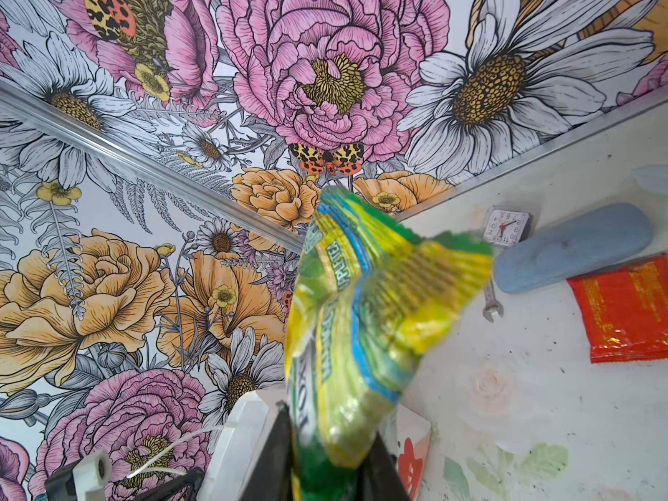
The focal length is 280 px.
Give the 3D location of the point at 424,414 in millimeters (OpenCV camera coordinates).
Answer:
(142, 242, 436)

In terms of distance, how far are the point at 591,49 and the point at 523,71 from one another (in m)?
0.067

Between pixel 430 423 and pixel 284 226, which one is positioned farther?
pixel 284 226

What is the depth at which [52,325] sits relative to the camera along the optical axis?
544mm

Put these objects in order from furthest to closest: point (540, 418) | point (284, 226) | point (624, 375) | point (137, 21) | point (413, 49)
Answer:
1. point (284, 226)
2. point (137, 21)
3. point (413, 49)
4. point (540, 418)
5. point (624, 375)

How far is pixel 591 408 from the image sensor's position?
0.996 feet

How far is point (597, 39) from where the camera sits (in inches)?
14.11

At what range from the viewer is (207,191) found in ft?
2.560

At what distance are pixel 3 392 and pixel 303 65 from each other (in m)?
0.759

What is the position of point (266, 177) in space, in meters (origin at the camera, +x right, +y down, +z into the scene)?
(-0.167, -0.165, 0.695)

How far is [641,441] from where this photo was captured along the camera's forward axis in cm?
26.9

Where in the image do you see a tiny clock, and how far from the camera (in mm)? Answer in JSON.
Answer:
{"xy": [505, 228], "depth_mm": 435}

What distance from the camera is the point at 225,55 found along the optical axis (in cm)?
45.6

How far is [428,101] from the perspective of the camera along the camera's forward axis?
1.498 feet

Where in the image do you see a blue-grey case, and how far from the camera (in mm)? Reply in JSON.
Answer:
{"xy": [573, 247], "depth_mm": 347}

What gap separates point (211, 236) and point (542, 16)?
760 mm

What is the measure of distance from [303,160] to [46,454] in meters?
0.735

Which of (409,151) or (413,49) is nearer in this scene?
(413,49)

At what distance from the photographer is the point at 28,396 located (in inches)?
19.66
